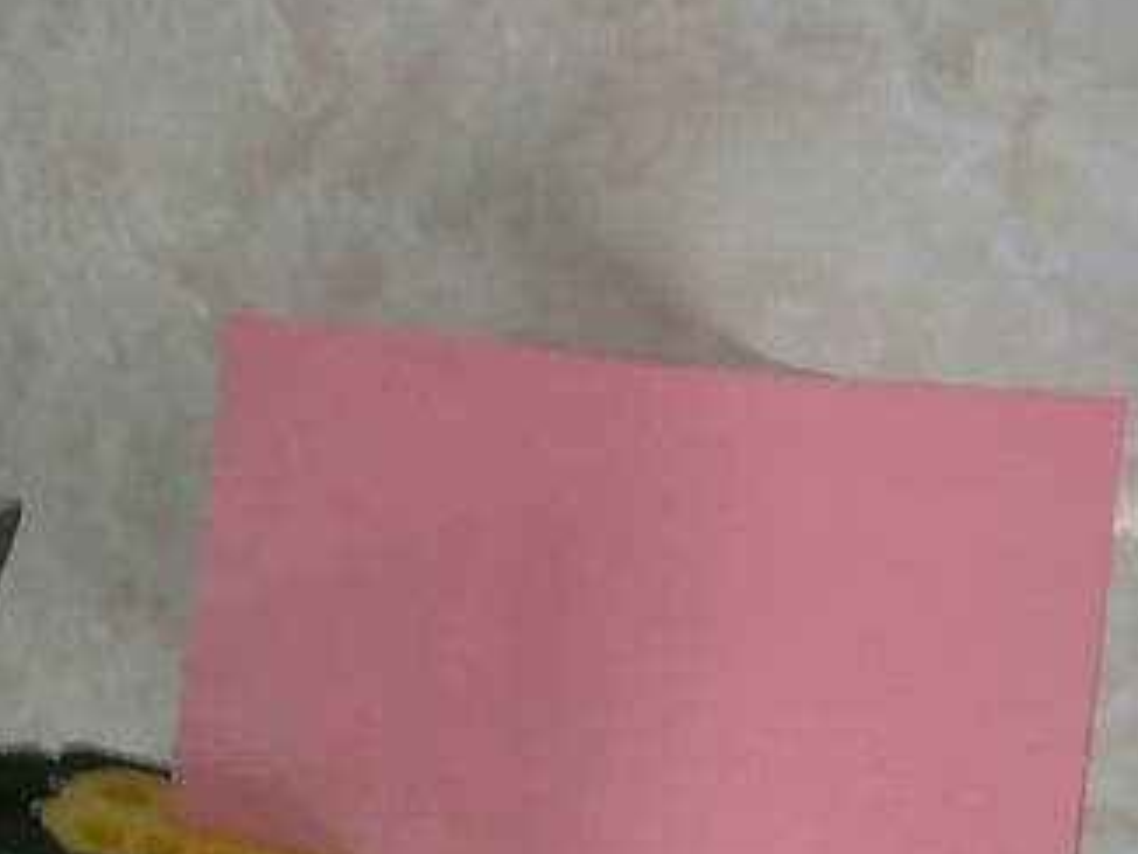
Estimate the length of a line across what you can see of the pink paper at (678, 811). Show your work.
Real size ≈ 17.0 cm
Edges: (181, 762), (1073, 850)
Size in the image = √((1073 − 181)² + (850 − 762)²) = 896 px
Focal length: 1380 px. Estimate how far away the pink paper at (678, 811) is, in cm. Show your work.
Depth = focal length × real size ÷ size in the image = 1380 × 17.0 ÷ 896 = 26.2 cm
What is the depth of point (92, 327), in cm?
50.3
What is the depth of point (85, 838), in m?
0.261
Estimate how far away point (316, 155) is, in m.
0.414
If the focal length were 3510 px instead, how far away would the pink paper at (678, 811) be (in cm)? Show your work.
Depth = focal length × real size ÷ size in the image = 3510 × 17.0 ÷ 896 = 66.6 cm
